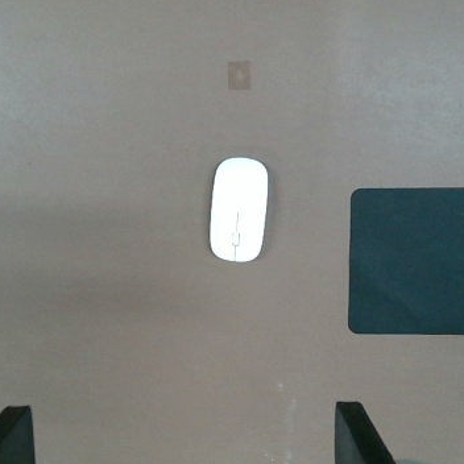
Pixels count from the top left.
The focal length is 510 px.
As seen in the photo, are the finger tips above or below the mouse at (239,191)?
below
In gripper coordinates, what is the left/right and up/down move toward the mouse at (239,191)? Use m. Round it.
0.03 m right; 0.06 m up
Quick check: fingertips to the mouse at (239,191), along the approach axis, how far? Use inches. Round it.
15 in
